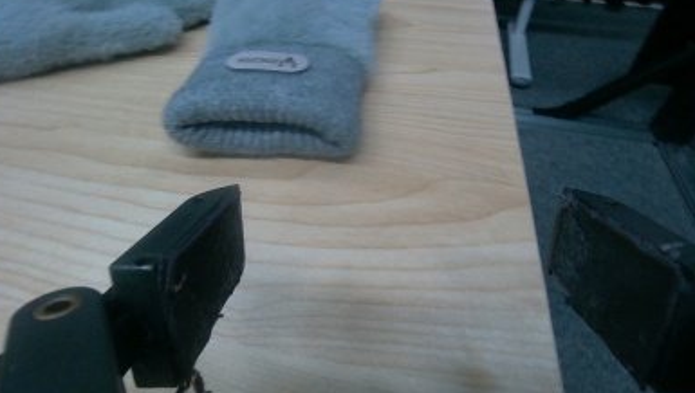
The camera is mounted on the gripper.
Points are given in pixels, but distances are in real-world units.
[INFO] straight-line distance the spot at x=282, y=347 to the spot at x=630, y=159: 1.183 m.
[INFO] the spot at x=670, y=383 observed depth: 0.066 m.
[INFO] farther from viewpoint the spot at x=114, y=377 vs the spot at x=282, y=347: The spot at x=282, y=347.
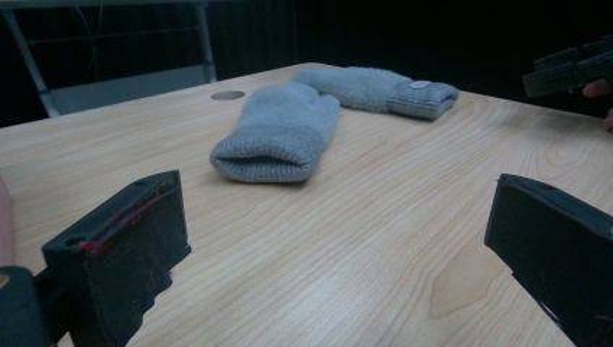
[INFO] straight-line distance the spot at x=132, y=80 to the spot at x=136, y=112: 0.861 m.
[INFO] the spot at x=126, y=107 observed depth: 0.431 m.
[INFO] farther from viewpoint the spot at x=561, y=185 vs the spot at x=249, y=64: The spot at x=249, y=64.
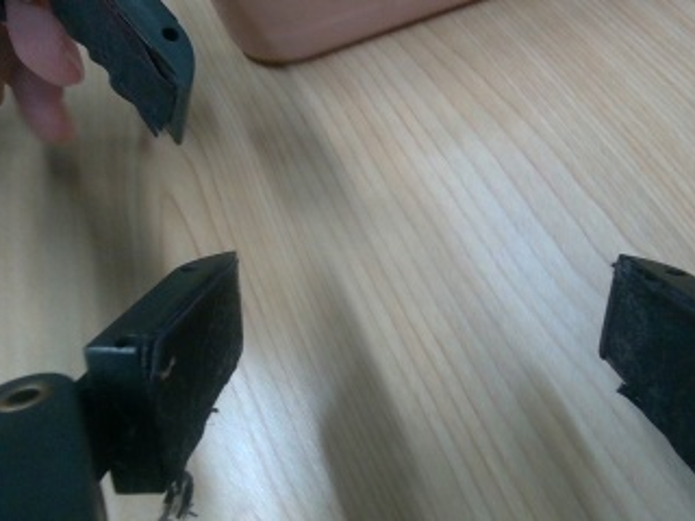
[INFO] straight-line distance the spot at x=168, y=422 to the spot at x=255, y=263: 0.085 m.
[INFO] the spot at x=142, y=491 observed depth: 0.070 m.
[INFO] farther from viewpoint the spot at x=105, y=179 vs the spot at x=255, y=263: The spot at x=105, y=179.
